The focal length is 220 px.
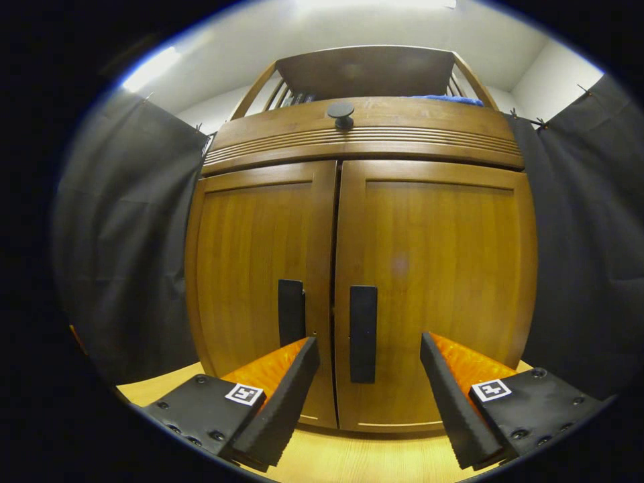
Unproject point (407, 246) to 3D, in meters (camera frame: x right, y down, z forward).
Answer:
(0.101, 0.007, 0.241)

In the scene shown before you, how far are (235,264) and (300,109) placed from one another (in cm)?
31.2

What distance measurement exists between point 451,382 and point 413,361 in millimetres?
196

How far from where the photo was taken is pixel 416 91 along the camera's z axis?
0.51 m

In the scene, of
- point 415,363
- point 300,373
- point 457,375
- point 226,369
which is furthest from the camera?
point 226,369

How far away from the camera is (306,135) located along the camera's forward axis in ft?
0.98

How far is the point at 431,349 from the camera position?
0.11 m

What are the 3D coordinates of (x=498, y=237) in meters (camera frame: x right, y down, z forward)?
(0.221, -0.008, 0.205)

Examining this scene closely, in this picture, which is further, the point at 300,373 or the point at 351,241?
the point at 351,241

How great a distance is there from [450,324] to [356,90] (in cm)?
74.2

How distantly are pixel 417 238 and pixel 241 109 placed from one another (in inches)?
21.69

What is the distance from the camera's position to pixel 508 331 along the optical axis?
0.18 metres

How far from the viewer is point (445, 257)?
226 millimetres

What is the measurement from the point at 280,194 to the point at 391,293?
0.21 meters

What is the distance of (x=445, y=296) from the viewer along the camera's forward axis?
22.1cm

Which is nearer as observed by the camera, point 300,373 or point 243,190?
point 300,373

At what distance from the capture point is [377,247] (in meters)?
0.25

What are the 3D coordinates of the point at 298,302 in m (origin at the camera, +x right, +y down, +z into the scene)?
(-0.030, 0.081, 0.247)

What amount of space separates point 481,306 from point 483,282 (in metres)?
0.04

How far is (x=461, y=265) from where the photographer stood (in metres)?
0.22

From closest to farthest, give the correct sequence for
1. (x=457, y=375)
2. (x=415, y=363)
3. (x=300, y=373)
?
(x=457, y=375) → (x=300, y=373) → (x=415, y=363)

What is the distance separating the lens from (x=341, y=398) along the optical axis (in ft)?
0.81
